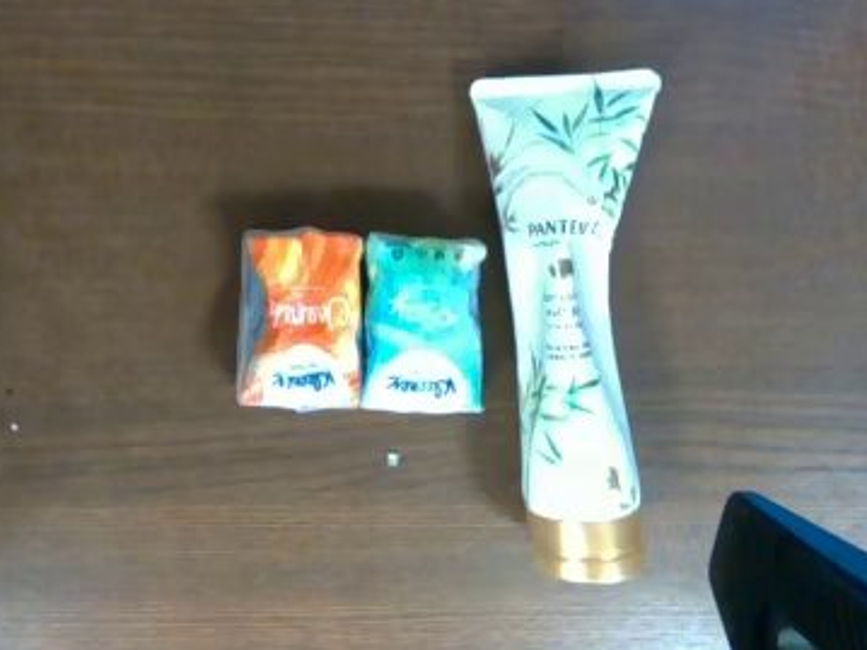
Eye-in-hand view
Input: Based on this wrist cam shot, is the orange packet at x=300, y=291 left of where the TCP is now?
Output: yes
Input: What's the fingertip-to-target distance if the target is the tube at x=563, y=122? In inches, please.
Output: roughly 10.4 inches
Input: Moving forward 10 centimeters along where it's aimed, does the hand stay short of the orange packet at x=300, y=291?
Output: yes
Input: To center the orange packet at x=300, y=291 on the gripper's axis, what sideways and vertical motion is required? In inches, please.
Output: left: 0.5 inches; down: 3.2 inches
